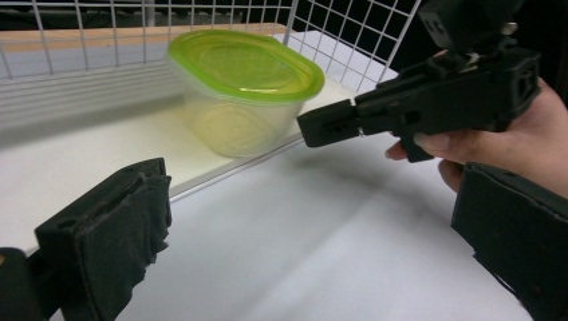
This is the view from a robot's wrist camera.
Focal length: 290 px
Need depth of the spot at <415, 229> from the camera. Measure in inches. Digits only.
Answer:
9.1
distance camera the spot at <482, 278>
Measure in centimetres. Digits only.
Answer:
21.0
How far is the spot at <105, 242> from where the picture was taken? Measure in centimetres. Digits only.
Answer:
6.1
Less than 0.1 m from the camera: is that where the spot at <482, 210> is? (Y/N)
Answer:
Y
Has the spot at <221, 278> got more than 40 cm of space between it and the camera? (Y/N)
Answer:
N
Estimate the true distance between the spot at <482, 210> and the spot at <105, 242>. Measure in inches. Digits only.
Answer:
3.7
